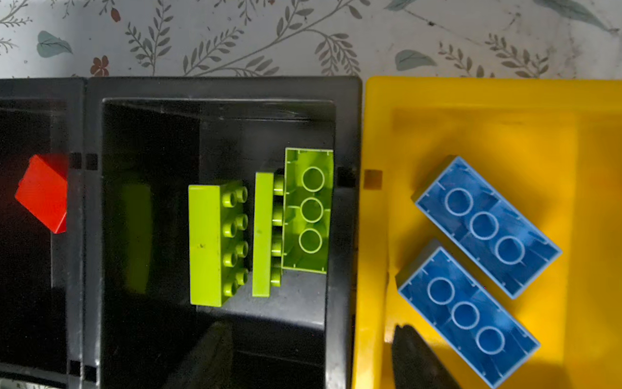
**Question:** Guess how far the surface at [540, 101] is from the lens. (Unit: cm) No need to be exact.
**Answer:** 10 centimetres

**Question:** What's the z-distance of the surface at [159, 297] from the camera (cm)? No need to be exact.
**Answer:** 19 centimetres

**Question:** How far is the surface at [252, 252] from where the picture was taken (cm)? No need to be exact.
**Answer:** 21 centimetres

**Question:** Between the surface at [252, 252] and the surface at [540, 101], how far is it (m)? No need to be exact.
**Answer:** 0.17 metres

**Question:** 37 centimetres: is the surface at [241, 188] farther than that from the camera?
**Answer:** no

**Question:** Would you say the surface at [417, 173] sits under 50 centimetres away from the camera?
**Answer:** yes

